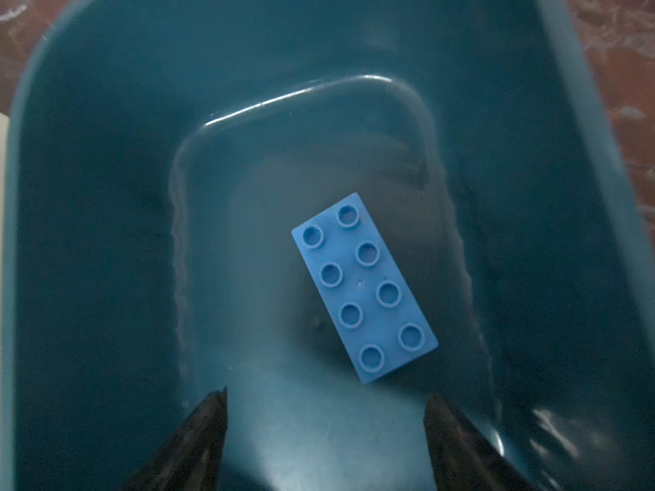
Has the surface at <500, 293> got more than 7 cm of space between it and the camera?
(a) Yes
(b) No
a
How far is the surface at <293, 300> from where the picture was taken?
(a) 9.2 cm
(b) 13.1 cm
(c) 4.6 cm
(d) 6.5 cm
b
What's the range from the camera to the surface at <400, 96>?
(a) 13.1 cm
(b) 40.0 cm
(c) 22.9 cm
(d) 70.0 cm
a
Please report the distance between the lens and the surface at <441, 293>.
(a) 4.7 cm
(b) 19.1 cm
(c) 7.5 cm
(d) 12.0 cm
d
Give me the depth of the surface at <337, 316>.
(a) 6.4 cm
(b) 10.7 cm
b
